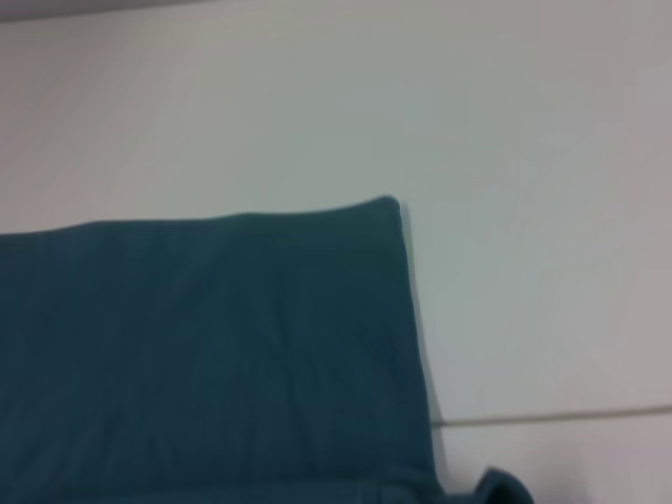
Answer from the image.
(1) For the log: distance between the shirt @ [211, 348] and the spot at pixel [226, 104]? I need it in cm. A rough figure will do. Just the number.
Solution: 29
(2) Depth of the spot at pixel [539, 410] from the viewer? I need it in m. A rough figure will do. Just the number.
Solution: 0.32
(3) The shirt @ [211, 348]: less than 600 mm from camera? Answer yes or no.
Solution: yes
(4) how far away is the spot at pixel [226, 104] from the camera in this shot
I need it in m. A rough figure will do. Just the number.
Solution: 0.58
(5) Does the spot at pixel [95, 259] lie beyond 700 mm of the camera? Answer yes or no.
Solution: no
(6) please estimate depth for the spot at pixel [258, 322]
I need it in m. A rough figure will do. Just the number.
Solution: 0.38
